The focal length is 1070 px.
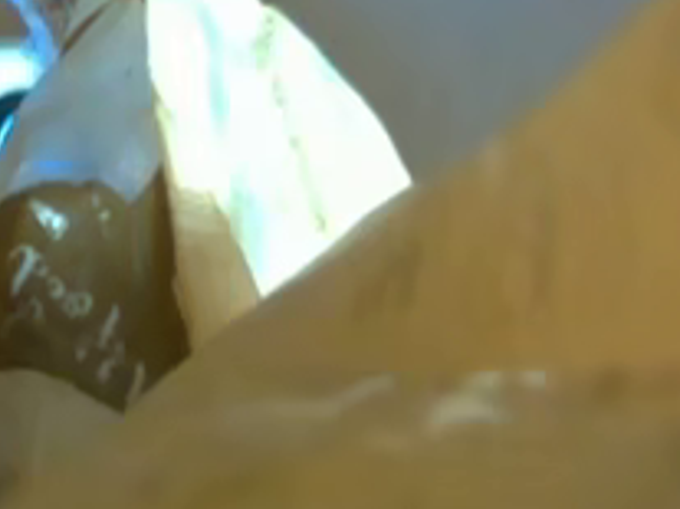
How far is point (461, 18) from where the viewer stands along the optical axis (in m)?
0.257

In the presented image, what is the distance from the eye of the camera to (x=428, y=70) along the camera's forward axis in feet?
0.876

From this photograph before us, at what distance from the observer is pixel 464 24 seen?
0.259 m

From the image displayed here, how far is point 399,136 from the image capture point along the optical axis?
0.917 ft
